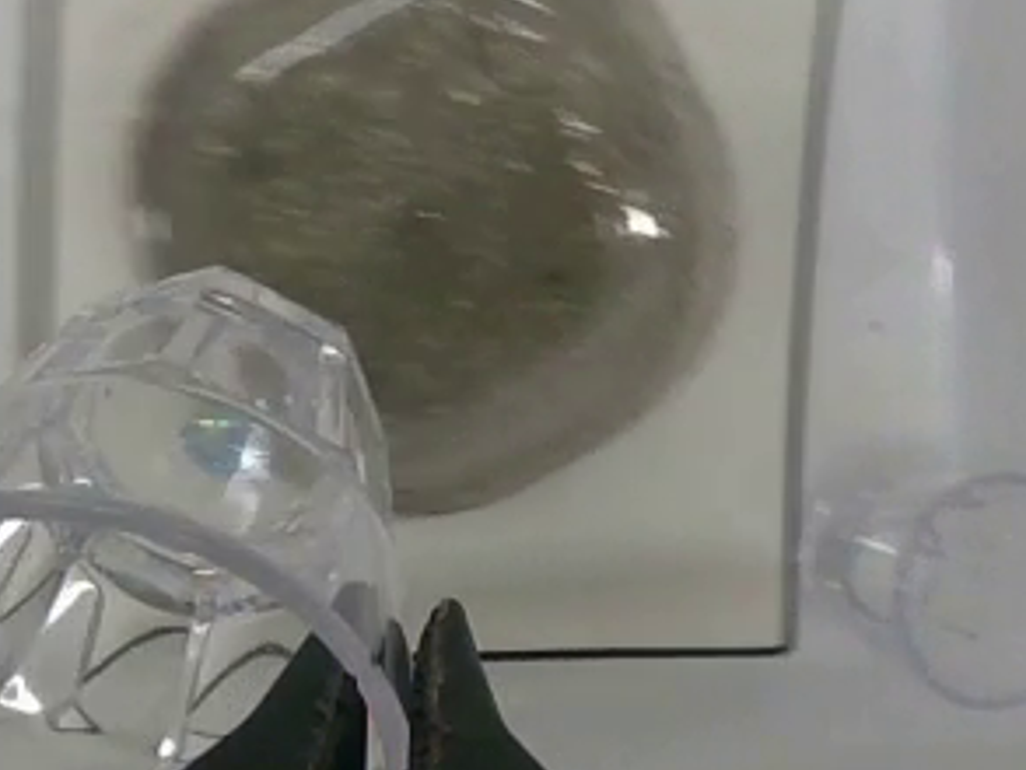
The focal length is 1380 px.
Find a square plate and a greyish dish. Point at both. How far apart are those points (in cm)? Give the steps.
Square plate: at (786, 141), depth ≈ 40.5 cm
Greyish dish: at (435, 194), depth ≈ 36.8 cm
Offset across the image ≈ 10.5 cm
Depth offset = 40.5 − 36.8 = 3.7 cm
Distance = √(offset across the image² + depth offset²) = √(10.5² + 3.7²) = 11.1 cm
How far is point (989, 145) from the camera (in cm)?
43.5
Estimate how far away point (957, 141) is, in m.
0.43
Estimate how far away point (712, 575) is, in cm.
41.7
